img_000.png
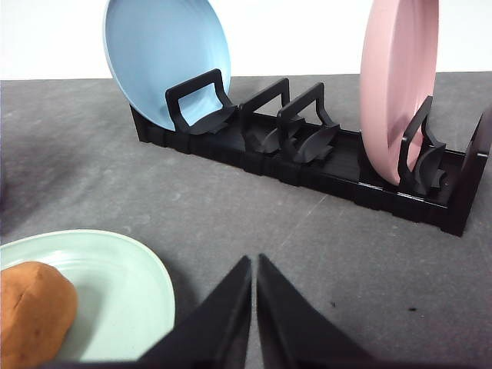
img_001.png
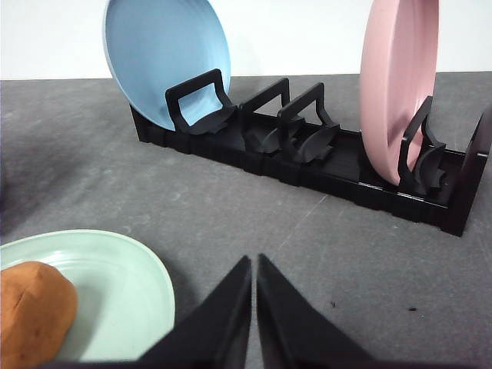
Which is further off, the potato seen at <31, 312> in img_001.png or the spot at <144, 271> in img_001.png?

spot at <144, 271> in img_001.png

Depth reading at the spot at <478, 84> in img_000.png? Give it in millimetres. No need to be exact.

588

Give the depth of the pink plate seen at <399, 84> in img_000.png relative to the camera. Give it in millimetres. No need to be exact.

330

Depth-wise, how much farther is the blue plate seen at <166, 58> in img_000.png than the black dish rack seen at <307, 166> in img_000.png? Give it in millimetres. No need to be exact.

100

